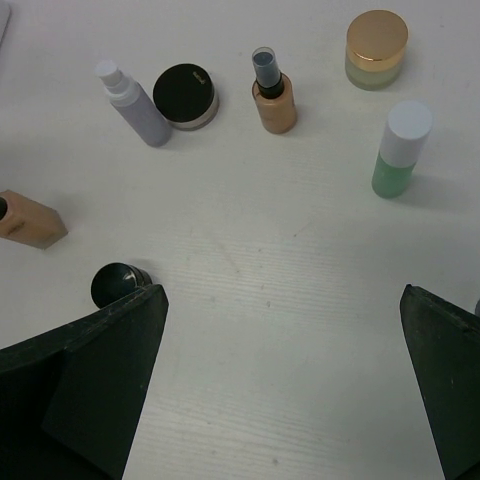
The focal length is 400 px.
Q: closer to the fingertips — the white cap at <401, 149> or the lavender-grey spray bottle at <134, 102>?
A: white cap
Q: Hey, quick one: is the gold lid at <377, 47> or the tan pump bottle at <273, 91> farther from the gripper's fingertips?
A: gold lid
Q: Which is the farther of the small black round pot at <116, 283> and the black-lidded round compact at <186, 96> from the gripper's fingertips?
A: black-lidded round compact
